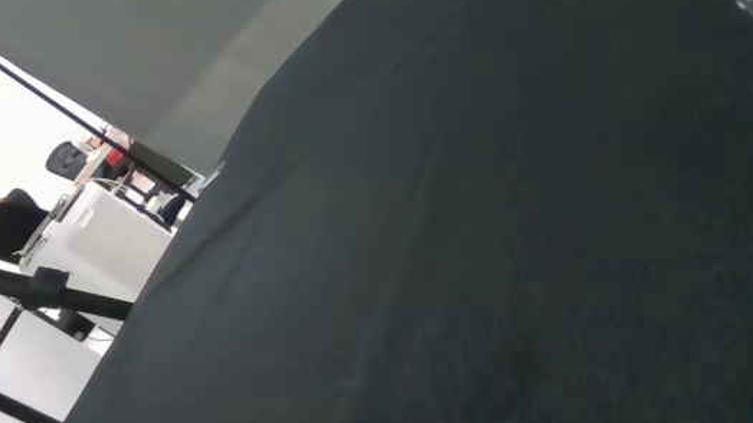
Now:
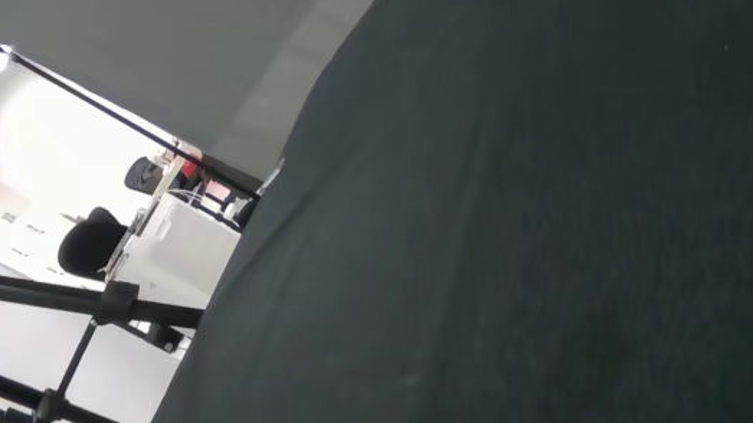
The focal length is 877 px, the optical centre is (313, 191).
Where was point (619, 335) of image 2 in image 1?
[539, 357]
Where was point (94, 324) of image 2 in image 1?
[20, 308]
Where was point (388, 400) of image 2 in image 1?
[324, 401]
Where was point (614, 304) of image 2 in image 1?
[536, 330]
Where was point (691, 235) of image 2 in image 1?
[606, 277]
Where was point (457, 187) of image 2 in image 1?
[400, 211]
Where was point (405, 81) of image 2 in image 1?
[353, 102]
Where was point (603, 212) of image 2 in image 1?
[533, 249]
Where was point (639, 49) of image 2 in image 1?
[574, 107]
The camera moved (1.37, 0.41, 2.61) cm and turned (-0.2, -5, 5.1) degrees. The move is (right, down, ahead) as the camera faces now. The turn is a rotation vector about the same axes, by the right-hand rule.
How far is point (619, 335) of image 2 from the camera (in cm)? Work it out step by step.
Same point in image 1: (539, 357)
Lens distortion: small
Without the rotation = (539, 357) rotated by (0.2, 5, -5.1) degrees = (637, 334)
Parallax in x = 637 - 619 = 18 px
Pixels from centre = 637 - 313 = 324 px
Depth = (focal length · move right - pixels from centre · move ahead) / parallax = (877 · 1.37 - 324 · 2.61) / 18 = (1201.49 - 845.64) / 18 = 355.85 / 18 = 19.8 cm
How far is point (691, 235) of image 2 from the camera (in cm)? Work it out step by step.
Same point in image 1: (606, 277)
Lens distortion: small
Without the rotation = (606, 277) rotated by (0.2, 5, -5.1) degrees = (700, 246)
Parallax in y = 246 - 235 = 11 px
Pixels from centre = 246 - 191 = 55 px
Depth = (focal length · move down - pixels from centre · move ahead) / parallax = (877 · 0.41 - 55 · 2.61) / 11 = (359.57 - 143.55) / 11 = 216.02 / 11 = 19.6 cm
